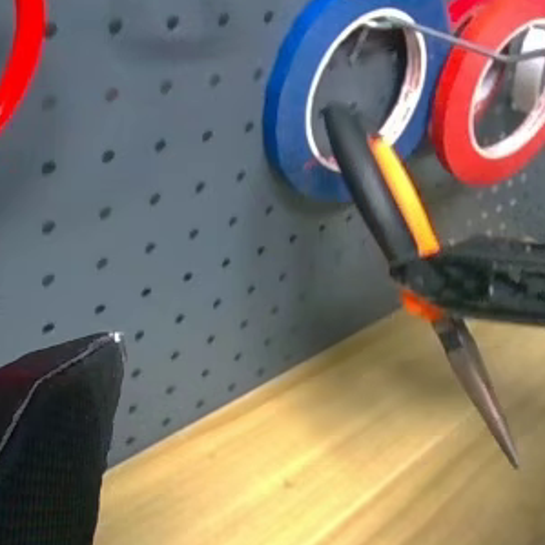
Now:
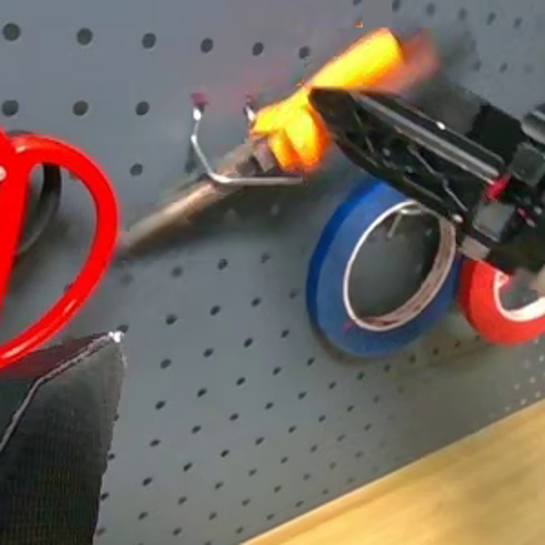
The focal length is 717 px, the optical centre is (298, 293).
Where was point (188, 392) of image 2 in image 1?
[134, 248]
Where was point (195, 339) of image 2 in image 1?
[138, 181]
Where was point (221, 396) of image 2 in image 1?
[172, 252]
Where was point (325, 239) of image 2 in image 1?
[284, 57]
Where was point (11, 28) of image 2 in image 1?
out of view
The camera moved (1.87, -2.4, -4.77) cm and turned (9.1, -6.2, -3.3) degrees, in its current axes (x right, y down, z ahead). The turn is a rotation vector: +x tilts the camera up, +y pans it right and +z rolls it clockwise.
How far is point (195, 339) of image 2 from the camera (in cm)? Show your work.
Match in image 1: (138, 181)
Lens distortion: small
With the camera's turn undone = (138, 181) rotated by (-9.1, 6.2, 3.3) degrees = (223, 290)
Disparity in y = 290 - 339 = -49 px
Pixels from centre = 290 - 293 = -3 px
Depth = (focal length * move down - pixels from centre * move ahead) / disparity = (717 * (-2.4) - (-3) * (-4.77)) / (-49) = (-1720.8 - 14.31) / (-49) = -1735.11 / (-49) = 35.4 cm
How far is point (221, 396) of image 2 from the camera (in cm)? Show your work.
Match in image 1: (172, 252)
Lens distortion: small
With the camera's turn undone = (172, 252) rotated by (-9.1, 6.2, 3.3) degrees = (250, 361)
Disparity in y = 361 - 396 = -35 px
Pixels from centre = 361 - 293 = 68 px
Depth = (focal length * move down - pixels from centre * move ahead) / disparity = (717 * (-2.4) - 68 * (-4.77)) / (-35) = (-1720.8 - (-324.36)) / (-35) = -1396.44 / (-35) = 39.9 cm
